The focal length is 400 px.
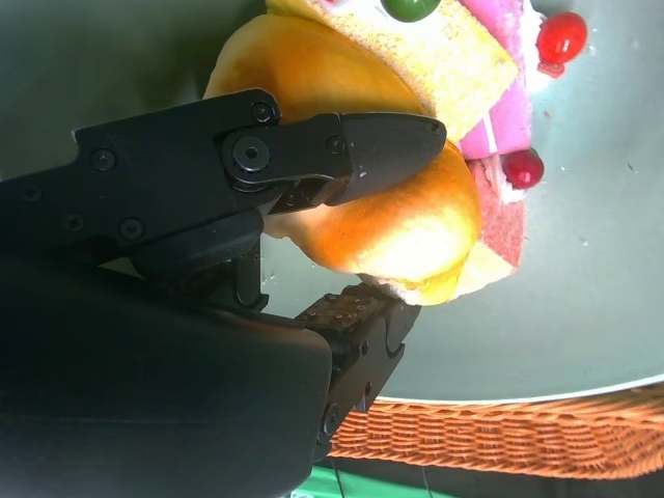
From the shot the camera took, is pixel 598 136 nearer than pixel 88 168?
No

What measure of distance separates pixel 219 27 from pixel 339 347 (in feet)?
0.391

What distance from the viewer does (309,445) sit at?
0.071 m

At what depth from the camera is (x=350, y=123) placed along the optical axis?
8.5cm

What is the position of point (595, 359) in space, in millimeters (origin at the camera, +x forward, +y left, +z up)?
(146, -94, -41)

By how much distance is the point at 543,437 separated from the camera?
329 mm

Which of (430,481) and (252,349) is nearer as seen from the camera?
(252,349)

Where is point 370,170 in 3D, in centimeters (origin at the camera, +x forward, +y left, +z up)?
(8.9, -0.7, 1.7)

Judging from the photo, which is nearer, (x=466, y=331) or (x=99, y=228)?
(x=99, y=228)

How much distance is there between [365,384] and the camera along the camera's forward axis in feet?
0.317

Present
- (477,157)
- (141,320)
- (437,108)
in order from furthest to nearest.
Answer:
(477,157) > (437,108) > (141,320)

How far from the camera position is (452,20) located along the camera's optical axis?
4.53 inches

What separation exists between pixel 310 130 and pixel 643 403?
0.200m

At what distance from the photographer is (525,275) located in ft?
0.565

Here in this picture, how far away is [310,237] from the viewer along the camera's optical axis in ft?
0.364

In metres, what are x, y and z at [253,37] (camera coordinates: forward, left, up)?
(0.099, 0.021, 0.052)

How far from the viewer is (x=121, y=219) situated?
0.065 metres

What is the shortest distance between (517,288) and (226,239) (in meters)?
0.142

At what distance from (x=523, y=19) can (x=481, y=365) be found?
0.439ft

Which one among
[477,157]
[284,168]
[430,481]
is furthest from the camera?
[430,481]

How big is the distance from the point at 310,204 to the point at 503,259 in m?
0.096

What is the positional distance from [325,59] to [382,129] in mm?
24

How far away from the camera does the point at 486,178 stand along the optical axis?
156mm
